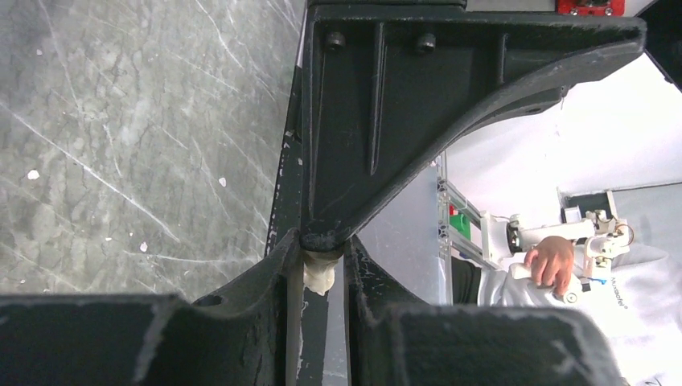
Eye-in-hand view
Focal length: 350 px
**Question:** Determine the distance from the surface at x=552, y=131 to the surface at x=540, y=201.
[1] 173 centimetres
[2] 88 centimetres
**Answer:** [2]

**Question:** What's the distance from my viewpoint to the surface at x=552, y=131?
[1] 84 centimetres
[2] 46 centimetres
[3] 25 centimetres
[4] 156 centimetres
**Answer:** [4]

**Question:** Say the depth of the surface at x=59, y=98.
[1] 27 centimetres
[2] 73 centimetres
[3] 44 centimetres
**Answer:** [1]

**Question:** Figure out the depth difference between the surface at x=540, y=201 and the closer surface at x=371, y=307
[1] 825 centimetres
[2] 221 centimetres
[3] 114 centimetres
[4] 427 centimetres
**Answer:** [2]

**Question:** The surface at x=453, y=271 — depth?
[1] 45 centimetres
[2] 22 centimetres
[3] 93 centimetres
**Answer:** [3]

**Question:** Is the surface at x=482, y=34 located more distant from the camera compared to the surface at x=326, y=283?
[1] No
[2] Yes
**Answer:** [1]

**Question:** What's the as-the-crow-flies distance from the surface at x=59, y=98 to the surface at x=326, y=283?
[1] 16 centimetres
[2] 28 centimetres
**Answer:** [2]

